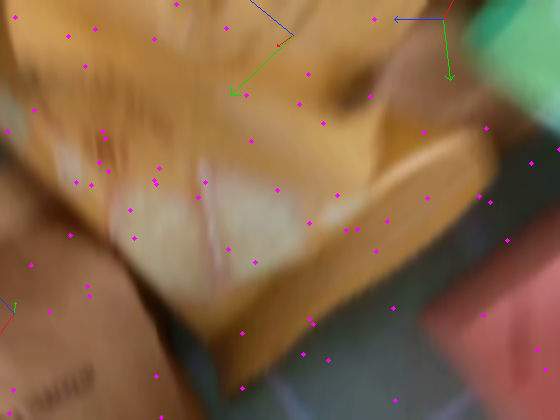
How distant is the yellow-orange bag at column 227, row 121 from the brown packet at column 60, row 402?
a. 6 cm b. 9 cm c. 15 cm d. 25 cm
a
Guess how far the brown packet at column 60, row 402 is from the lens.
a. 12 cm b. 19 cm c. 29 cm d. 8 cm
b
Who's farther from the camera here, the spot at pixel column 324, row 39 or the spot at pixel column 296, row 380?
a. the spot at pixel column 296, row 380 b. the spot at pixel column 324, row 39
a
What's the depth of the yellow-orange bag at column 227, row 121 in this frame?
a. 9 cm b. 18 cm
b
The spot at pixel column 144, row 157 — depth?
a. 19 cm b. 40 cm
a
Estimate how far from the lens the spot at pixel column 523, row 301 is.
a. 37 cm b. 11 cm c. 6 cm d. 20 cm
d
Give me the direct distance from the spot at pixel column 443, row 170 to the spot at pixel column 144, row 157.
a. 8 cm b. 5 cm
b
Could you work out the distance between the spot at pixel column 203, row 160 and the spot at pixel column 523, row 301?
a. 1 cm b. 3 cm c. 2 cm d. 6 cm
d
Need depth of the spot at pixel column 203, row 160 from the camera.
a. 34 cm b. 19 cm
b
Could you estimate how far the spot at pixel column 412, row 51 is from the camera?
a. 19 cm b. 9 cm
a
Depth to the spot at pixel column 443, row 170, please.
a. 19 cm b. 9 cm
a
